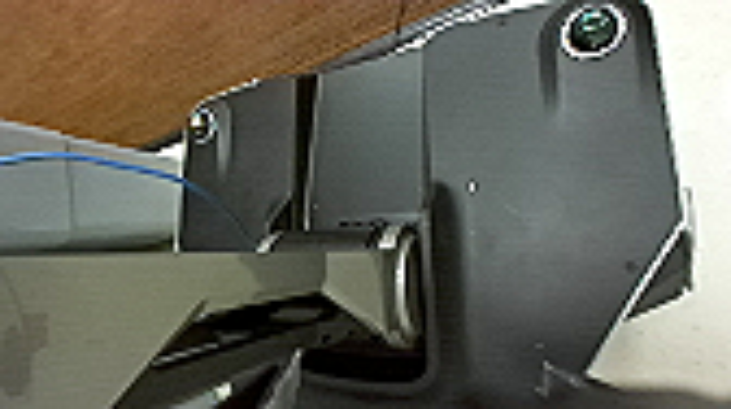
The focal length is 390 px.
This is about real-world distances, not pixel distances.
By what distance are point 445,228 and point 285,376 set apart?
317 mm

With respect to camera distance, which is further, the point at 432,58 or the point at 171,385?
the point at 432,58

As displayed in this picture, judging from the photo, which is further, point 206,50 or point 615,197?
point 206,50

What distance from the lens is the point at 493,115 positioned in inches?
16.43

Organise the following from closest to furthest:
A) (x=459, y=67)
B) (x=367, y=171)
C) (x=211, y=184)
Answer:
(x=459, y=67) → (x=367, y=171) → (x=211, y=184)

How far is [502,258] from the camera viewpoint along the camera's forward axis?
389mm

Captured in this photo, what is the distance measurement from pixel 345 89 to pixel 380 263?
11.87 inches

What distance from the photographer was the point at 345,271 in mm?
304

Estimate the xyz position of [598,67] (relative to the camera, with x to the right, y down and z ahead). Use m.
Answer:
(0.227, -0.133, 0.382)

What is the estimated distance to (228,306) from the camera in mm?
210

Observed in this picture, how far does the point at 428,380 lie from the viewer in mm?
381

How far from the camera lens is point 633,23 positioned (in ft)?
1.221

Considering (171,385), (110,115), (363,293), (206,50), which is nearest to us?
(171,385)

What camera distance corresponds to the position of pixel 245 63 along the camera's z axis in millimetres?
933

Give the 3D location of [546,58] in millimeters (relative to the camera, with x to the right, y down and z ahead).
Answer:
(186, -150, 403)

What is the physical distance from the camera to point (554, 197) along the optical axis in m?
0.383

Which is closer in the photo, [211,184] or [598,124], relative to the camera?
[598,124]

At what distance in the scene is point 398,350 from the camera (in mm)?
418

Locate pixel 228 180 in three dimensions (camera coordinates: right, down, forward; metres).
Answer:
(-0.203, -0.036, 0.588)

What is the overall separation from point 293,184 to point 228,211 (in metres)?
0.104

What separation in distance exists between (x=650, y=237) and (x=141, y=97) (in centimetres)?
119.4

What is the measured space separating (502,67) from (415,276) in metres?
0.241
